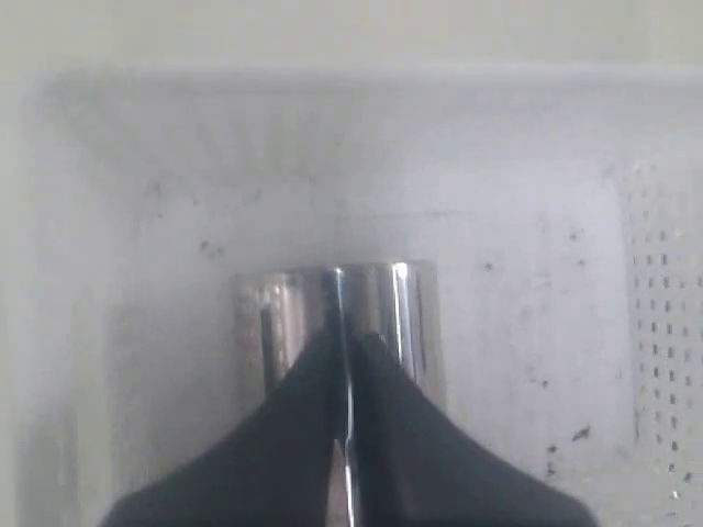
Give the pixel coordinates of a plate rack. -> Not in view
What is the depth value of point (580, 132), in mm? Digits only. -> 233
